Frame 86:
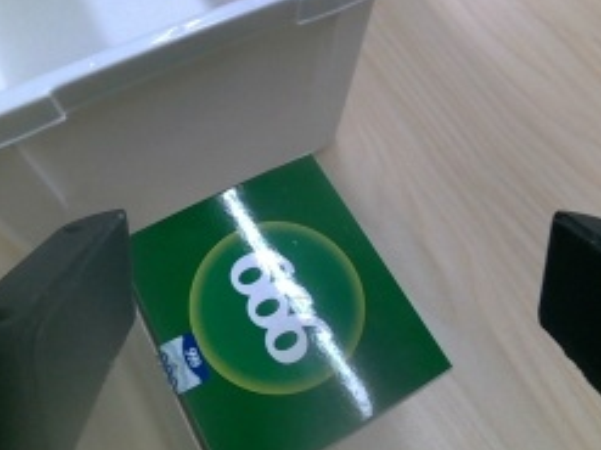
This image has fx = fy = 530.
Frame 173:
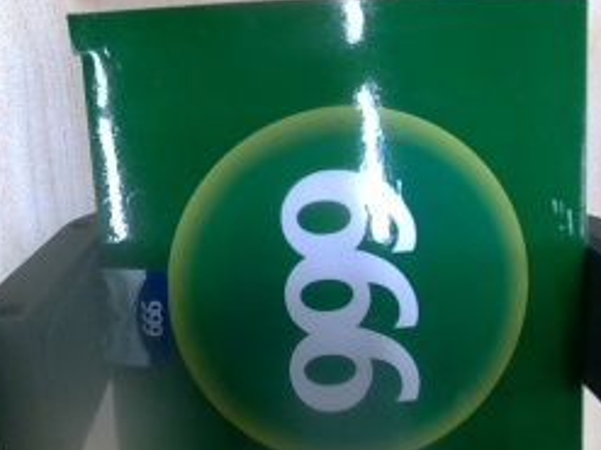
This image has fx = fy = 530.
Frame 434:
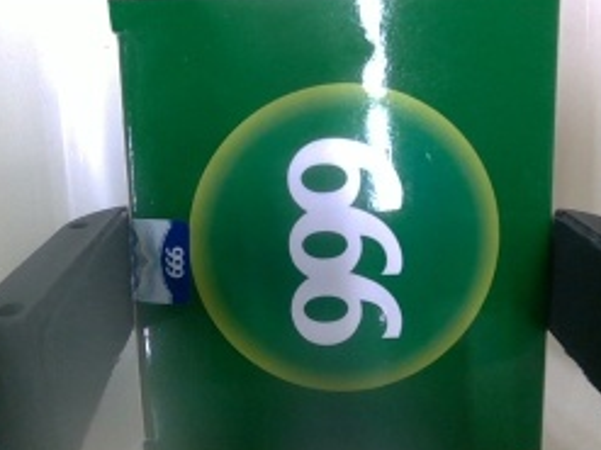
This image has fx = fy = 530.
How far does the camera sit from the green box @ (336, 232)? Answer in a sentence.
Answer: The camera is separated from the green box @ (336, 232) by 3.2 inches.
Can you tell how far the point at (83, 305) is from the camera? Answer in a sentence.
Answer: In this image, the depth of the point at (83, 305) is roughly 2.9 inches.
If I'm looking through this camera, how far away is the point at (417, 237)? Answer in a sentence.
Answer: From the lens, the point at (417, 237) is about 3.2 inches away.
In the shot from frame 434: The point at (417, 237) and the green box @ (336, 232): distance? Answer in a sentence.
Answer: The distance of the point at (417, 237) from the green box @ (336, 232) is about 0.5 inches.
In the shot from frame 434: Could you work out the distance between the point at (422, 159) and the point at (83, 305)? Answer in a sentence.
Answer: Taking depth into account, the point at (422, 159) and the point at (83, 305) are 2.1 inches apart.
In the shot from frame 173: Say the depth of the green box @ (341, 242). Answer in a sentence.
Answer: The range from the camera to the green box @ (341, 242) is 3.1 inches.
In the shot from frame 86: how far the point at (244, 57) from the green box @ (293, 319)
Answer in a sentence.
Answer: The green box @ (293, 319) lies at a distance from the point at (244, 57) of about 3.2 inches.
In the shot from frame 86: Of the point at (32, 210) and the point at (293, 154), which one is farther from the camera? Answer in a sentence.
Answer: Checking the point at (293, 154) against the point at (32, 210), the farther from the camera turns out to be the point at (293, 154).
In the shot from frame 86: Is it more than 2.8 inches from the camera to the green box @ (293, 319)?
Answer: Yes
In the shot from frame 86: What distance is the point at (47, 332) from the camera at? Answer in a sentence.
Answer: Seen from the camera, the point at (47, 332) lies at a depth of 2.6 inches.
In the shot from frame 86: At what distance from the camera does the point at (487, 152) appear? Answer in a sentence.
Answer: The point at (487, 152) sits 10.9 inches from the camera.
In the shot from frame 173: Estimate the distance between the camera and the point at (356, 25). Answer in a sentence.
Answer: The estimated depth of the point at (356, 25) from the camera is 2.9 inches.
